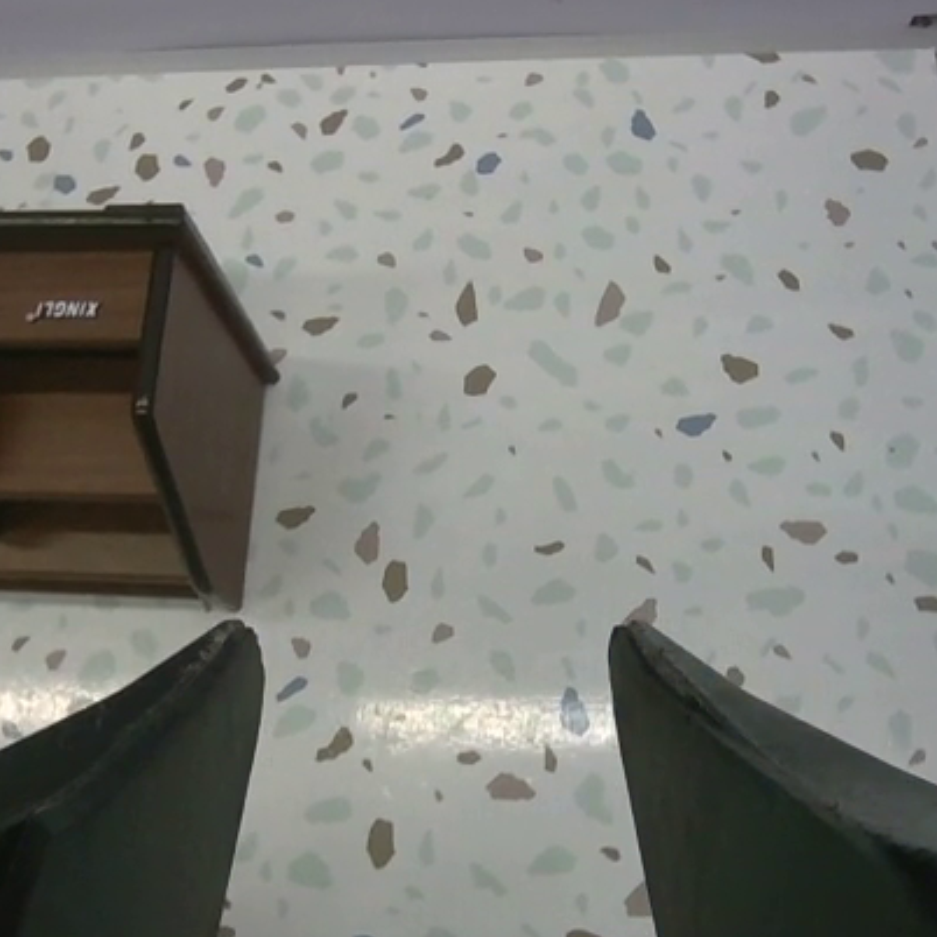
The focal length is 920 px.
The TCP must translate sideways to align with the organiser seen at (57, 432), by 0.158 m to the left.
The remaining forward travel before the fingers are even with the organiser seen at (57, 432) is 0.192 m.
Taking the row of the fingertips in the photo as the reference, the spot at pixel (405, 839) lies below it.
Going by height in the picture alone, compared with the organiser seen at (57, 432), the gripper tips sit lower.
